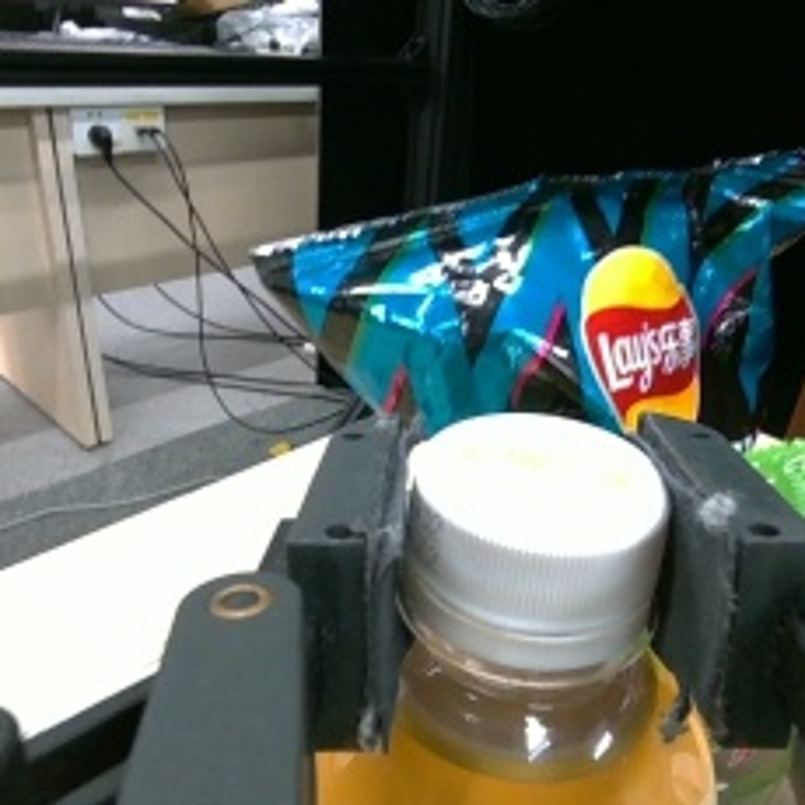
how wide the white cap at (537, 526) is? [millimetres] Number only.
27
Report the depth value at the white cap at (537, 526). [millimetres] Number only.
78
